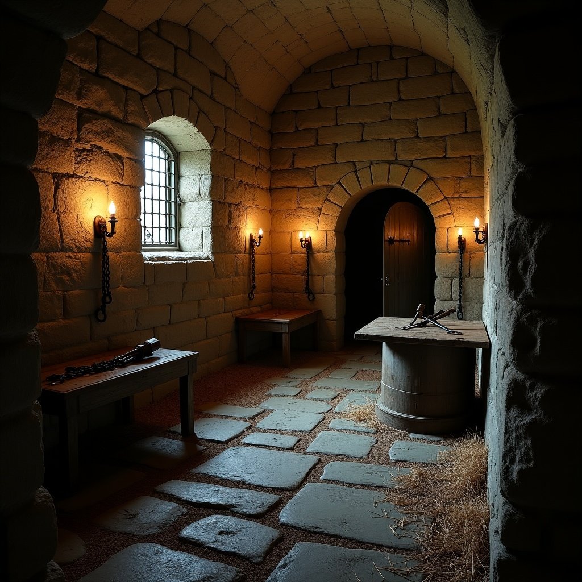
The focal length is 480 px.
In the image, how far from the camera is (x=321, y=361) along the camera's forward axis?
6.07m

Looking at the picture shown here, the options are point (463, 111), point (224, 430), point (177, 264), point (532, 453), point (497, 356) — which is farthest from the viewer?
point (463, 111)

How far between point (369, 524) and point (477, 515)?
0.52m

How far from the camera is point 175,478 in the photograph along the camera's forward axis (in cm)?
294

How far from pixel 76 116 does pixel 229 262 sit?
2.49 m

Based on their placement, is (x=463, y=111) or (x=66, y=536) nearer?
(x=66, y=536)

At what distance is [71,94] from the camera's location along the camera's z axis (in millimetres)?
3486

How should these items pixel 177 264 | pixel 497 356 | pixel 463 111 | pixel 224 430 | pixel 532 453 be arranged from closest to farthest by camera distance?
pixel 532 453 → pixel 497 356 → pixel 224 430 → pixel 177 264 → pixel 463 111

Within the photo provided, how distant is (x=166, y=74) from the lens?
4500 mm

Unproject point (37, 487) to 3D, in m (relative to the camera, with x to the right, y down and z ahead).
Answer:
(-0.75, 0.58, 1.43)

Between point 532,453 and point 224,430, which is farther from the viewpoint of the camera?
point 224,430

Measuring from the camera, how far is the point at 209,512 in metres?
2.54

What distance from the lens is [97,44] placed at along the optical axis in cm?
371

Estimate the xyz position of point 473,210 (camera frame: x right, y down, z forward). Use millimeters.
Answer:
(2165, -956, 5754)

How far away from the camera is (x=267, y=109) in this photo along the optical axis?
6.55 meters

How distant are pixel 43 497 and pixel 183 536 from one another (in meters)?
1.02

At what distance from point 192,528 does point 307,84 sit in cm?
579

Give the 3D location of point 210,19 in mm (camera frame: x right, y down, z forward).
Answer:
(-807, -2725, 4859)

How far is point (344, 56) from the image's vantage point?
20.8 ft

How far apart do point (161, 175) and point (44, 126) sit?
184cm

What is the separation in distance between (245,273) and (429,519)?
13.4 ft

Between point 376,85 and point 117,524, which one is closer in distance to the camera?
point 117,524

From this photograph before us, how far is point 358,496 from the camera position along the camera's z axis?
107 inches
